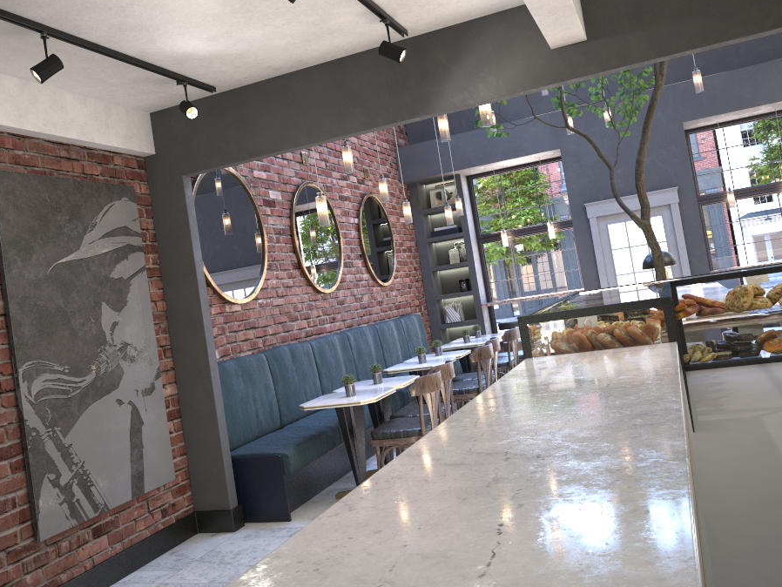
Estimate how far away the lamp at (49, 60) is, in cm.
375.6
